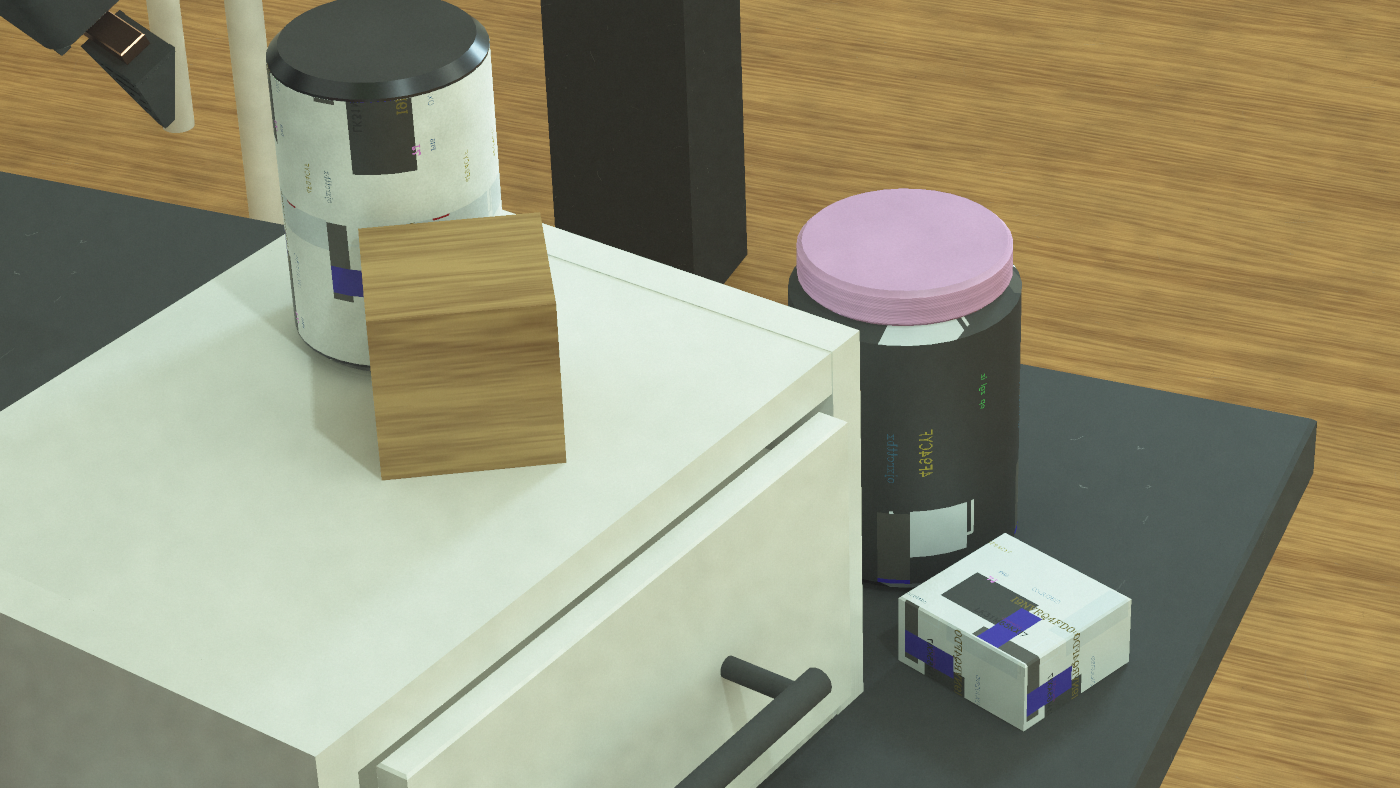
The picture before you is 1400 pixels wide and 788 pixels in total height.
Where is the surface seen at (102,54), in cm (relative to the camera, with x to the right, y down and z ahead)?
(-21.9, -12.5, 126.9)

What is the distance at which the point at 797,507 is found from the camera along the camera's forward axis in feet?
3.814

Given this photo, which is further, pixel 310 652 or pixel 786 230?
pixel 786 230

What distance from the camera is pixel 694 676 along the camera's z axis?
1.139 meters

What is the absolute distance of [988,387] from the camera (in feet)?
4.203

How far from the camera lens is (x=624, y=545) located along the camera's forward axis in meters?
1.102

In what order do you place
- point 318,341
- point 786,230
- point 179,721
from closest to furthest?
point 179,721 → point 318,341 → point 786,230

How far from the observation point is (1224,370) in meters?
2.635

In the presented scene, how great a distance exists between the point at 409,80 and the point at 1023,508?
364 millimetres

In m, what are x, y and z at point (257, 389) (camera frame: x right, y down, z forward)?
(-0.149, -0.002, 1.167)

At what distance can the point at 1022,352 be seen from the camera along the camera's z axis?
2.666 m

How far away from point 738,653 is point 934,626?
12.3 cm

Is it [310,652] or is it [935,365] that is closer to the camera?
[310,652]

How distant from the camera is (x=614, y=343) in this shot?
3.887 feet

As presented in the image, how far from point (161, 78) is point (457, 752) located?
34.9cm

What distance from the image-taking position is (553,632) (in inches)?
42.35

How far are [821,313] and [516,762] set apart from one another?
0.894 feet
